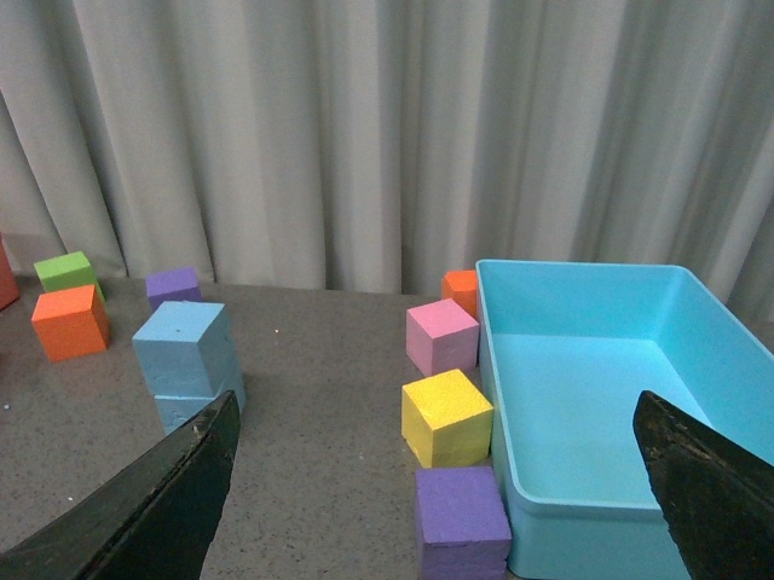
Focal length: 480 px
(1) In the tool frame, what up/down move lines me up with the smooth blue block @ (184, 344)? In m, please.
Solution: It's 0.159m down in the gripper's frame.
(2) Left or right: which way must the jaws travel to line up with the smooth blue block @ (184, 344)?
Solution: Left, as far as I can tell.
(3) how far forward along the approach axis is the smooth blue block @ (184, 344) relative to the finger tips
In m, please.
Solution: 0.240m.
